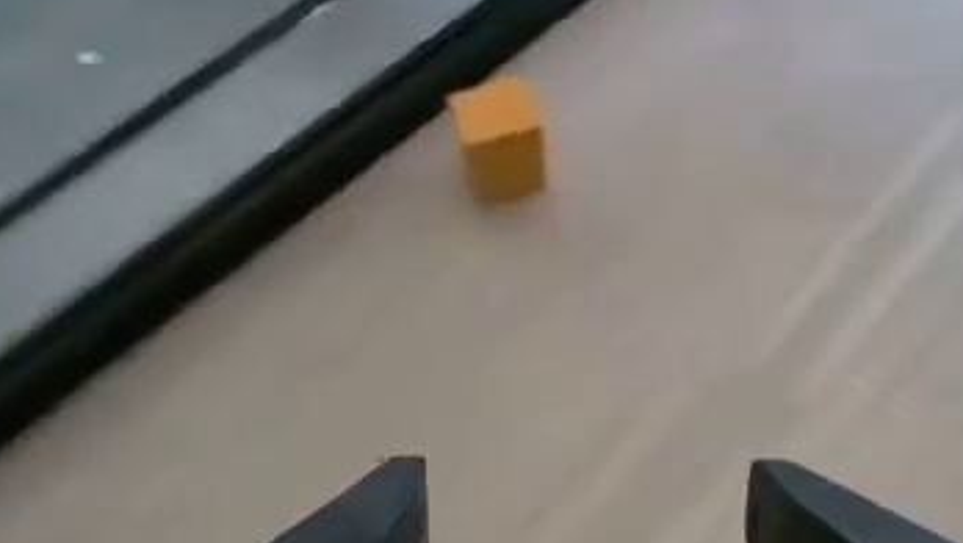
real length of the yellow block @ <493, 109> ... 0.043 m
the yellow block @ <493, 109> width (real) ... 0.029 m
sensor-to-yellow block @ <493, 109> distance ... 0.327 m
